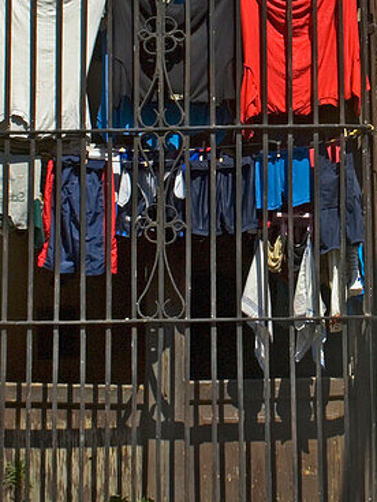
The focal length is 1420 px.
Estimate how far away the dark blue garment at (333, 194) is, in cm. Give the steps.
Opposite edges: (326, 155), (329, 251)
Actual size ~ 31.6 cm
Apparent size = sqrt((329 - 326)**2 + (251 - 155)**2) = 96 px
Distance from the camera = focal length * actual size / apparent size = 1420 * 31.6 / 96 = 467.4 cm
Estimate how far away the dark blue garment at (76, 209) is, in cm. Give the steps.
Opposite edges: (77, 157), (70, 274)
Actual size ~ 38.3 cm
Apparent size = sqrt((77 - 70)**2 + (274 - 157)**2) = 117 px
Distance from the camera = focal length * actual size / apparent size = 1420 * 38.3 / 117 = 464.8 cm
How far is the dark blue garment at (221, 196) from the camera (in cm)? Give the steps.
Opposite edges: (224, 154), (224, 233)
Actual size ~ 25.9 cm
Apparent size = 233 - 154 = 79 px
Distance from the camera = focal length * actual size / apparent size = 1420 * 25.9 / 79 = 465.5 cm
